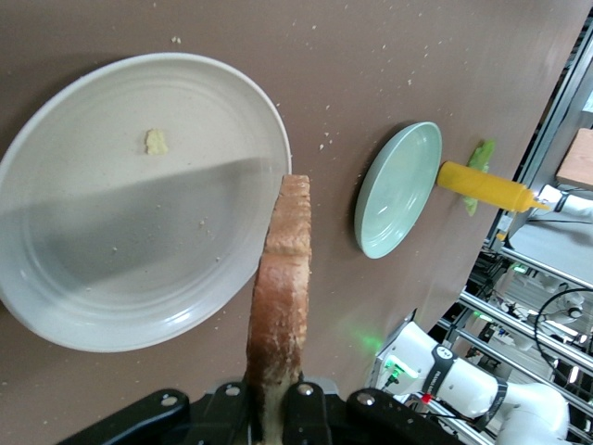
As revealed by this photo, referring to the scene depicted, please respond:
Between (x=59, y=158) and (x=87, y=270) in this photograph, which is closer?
(x=59, y=158)

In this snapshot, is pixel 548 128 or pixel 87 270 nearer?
pixel 87 270

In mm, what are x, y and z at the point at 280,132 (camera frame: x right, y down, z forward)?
(-14, -70, 265)

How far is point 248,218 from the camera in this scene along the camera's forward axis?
0.30m

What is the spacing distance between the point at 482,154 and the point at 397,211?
351mm

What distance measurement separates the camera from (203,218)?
0.878ft

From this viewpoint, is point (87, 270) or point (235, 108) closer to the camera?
point (87, 270)

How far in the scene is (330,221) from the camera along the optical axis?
1.395 ft

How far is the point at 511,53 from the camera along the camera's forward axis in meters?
0.67

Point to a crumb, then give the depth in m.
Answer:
[157, 142], 0.214 m

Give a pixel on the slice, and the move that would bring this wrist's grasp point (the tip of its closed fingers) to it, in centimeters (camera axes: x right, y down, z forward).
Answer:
(283, 268), offset (0.5, -4.9, -4.7)

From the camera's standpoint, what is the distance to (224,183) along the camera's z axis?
269 millimetres

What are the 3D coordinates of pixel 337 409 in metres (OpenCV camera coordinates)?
(0.012, 0.058, 0.114)

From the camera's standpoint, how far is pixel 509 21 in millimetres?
581

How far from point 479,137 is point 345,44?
54.2cm

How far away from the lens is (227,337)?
36.9 centimetres

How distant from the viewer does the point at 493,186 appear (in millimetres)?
575

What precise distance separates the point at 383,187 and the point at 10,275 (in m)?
0.40

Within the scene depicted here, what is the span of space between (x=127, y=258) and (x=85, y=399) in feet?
0.41
